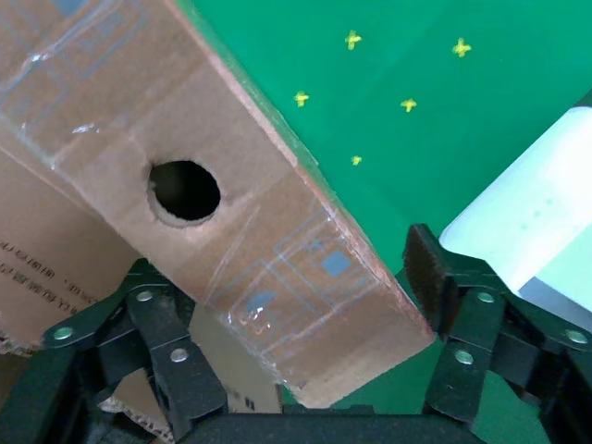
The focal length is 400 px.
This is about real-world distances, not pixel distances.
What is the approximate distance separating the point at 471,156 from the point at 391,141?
0.290 feet

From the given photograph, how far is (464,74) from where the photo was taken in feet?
1.184

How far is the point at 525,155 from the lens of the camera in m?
0.406

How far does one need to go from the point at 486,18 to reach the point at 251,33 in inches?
7.93

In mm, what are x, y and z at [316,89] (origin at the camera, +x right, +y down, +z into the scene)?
(17, -110, 334)

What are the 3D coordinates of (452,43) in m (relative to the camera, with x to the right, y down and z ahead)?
(0.133, -0.153, 0.347)

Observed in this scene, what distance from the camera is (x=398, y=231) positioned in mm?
410

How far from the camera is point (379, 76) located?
1.125 ft

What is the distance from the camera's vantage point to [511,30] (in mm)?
355

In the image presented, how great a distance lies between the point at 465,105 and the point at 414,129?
0.052 metres

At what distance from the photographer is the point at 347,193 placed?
37.9cm

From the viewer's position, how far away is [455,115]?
37.5 cm

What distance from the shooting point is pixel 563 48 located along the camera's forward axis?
37.3 cm

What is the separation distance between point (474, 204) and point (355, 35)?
8.35 inches

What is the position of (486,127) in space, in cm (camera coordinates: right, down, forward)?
(18.0, -9.0, 38.7)

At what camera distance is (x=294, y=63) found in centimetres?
32.2
